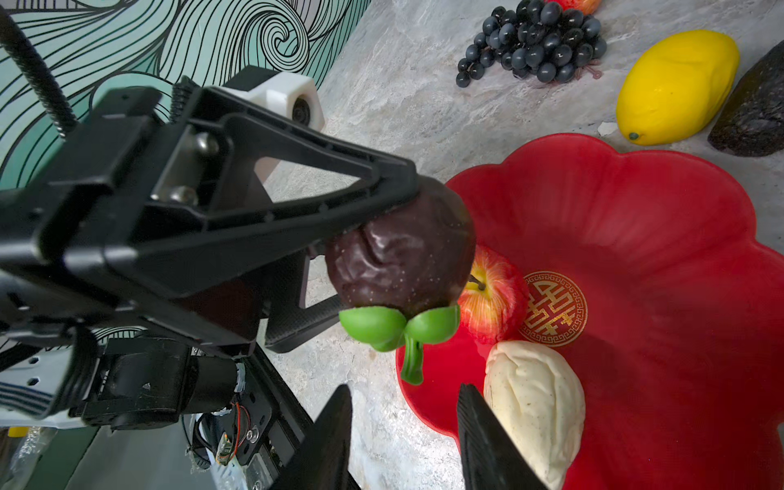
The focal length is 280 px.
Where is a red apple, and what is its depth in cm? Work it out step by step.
Pixel: (494, 298)
Edges: (480, 341), (508, 260)
Apparent size = sqrt((508 - 480)^2 + (341 - 260)^2) = 86 px
Real size ≈ 6.1 cm
Depth = focal length * real size / apparent size = 280 * 6.1 / 86 = 19.9 cm
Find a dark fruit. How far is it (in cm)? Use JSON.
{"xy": [545, 74], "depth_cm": 29.1}
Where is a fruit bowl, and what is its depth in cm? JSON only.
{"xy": [654, 281], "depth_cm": 20.1}
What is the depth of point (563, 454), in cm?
14.8
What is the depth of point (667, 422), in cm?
17.0
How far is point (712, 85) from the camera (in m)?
0.193
